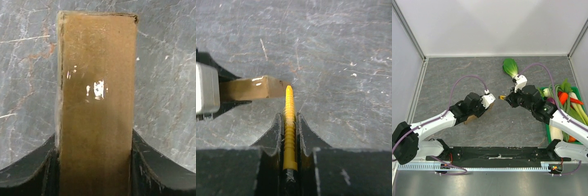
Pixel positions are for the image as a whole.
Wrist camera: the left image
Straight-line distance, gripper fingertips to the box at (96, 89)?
Distance is 2.3 inches.
